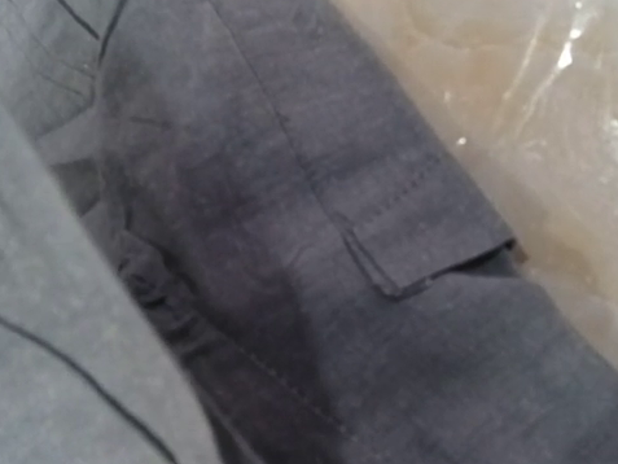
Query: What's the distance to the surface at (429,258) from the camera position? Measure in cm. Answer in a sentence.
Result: Measured from the camera, the surface at (429,258) is 14cm away.
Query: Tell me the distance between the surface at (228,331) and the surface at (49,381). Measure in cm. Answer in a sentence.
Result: The distance separating the surface at (228,331) and the surface at (49,381) is roughly 5cm.
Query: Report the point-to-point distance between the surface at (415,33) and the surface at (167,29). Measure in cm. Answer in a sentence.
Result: The distance from the surface at (415,33) to the surface at (167,29) is 7cm.
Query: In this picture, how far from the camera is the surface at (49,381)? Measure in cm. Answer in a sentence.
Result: The distance from the camera to the surface at (49,381) is 16cm.
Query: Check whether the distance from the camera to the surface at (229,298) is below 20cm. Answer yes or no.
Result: Yes
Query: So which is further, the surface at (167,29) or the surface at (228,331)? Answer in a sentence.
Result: Ranking the surface at (167,29) and the surface at (228,331) by depth, the farther comes out as the surface at (167,29).
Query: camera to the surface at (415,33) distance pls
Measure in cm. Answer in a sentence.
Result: The surface at (415,33) sits 17cm from the camera.
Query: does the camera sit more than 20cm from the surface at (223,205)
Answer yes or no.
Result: No
